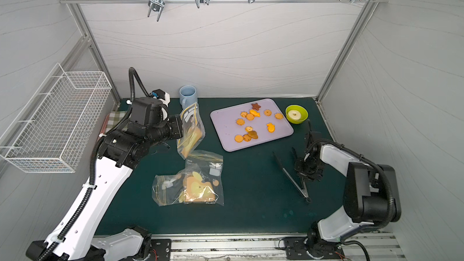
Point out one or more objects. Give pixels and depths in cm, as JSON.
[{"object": "clear zip bag with duck", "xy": [190, 185], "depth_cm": 86.1}]
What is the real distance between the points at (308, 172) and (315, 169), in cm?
3.5
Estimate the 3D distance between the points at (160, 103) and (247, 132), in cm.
66.6
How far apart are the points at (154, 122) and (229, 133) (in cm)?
61.8
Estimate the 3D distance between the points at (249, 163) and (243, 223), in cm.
25.6
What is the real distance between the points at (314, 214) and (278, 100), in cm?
62.9
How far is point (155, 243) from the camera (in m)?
0.77
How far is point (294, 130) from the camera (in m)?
1.08
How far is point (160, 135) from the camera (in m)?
0.55
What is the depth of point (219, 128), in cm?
109.7
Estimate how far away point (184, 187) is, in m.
0.86
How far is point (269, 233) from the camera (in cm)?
79.7
